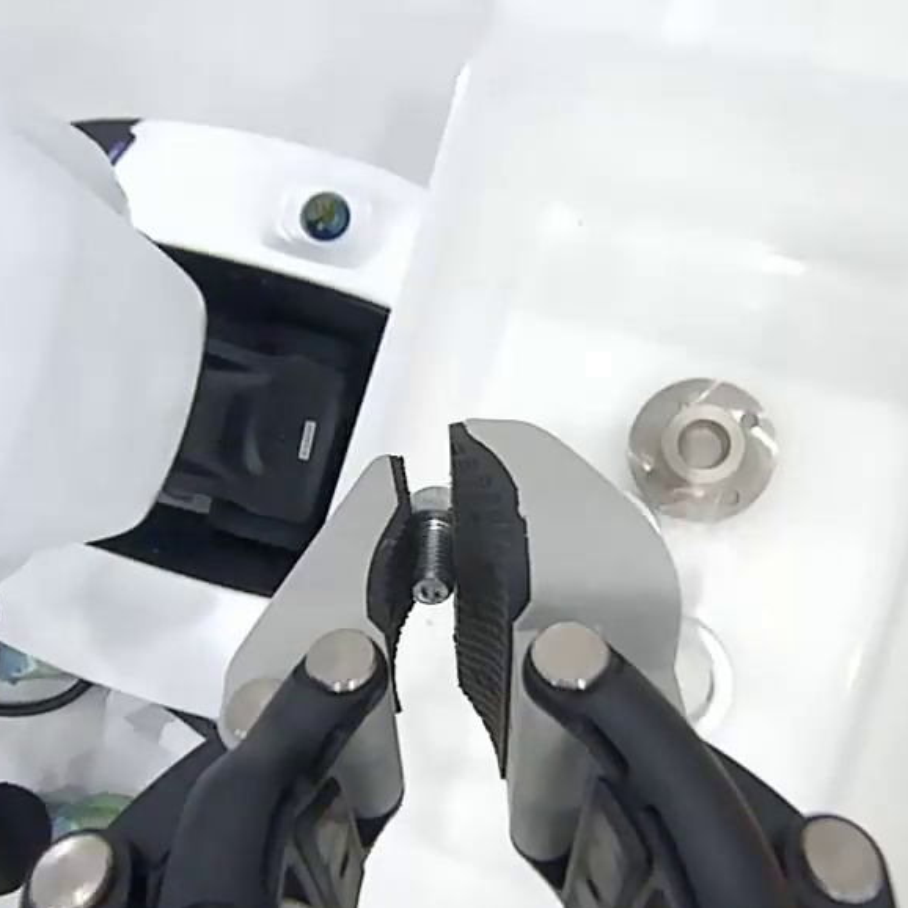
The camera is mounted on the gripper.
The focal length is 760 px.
**Any idea how wide the silver flanged metal hub at <704, 446> is?
A. 2.6cm B. 5.6cm**
B. 5.6cm

**Which of the small silver threaded bolt at <429, 542> and the silver flanged metal hub at <704, 446> is at the front, depth-wise?
A. the silver flanged metal hub B. the small silver threaded bolt**
B. the small silver threaded bolt

